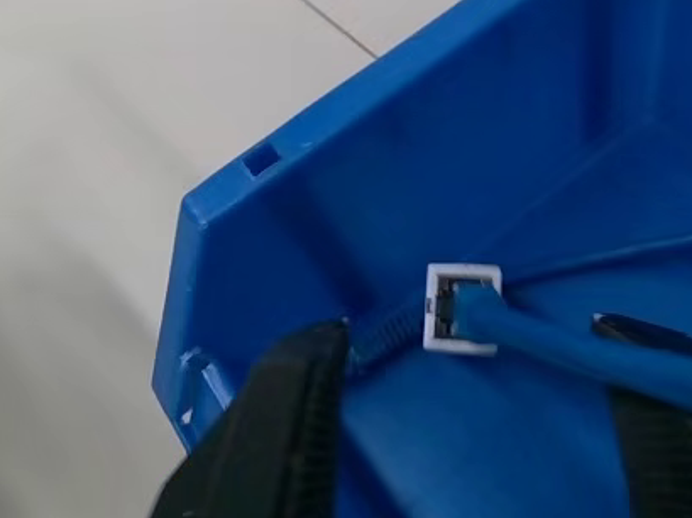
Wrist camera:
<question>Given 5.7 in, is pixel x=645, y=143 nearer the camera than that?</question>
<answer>No</answer>
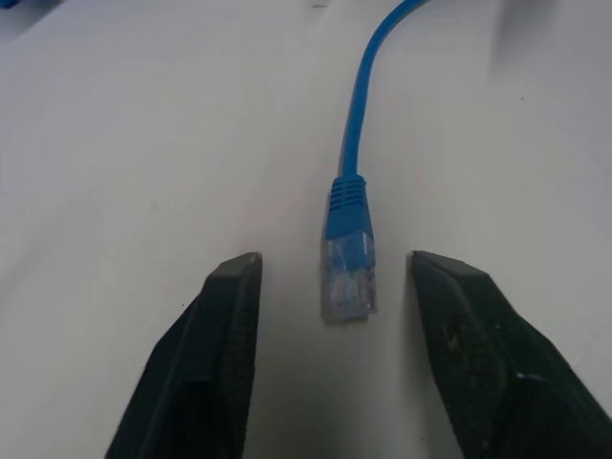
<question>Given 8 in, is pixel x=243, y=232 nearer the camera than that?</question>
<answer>Yes</answer>
